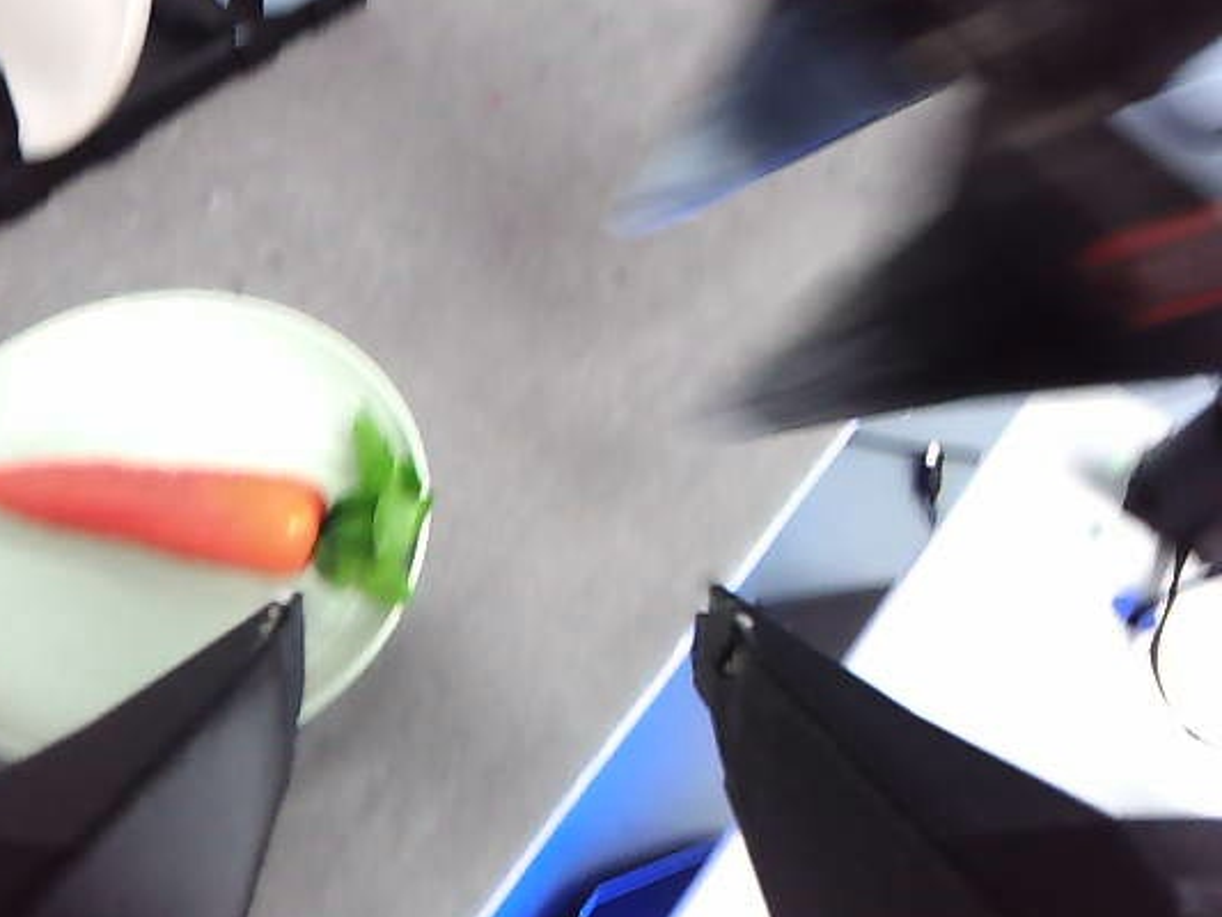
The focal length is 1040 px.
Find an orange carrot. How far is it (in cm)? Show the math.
Pixel: (255, 521)
Opposite edges: (137, 542), (152, 466)
Size in the image = √((152 − 137)² + (542 − 466)²) = 77 px
Real size ≈ 3.0 cm
Depth = focal length × real size ÷ size in the image = 1040 × 3.0 ÷ 77 = 40.5 cm
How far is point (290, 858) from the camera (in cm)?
35.7
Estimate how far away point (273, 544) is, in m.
0.38
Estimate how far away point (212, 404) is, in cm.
43.5
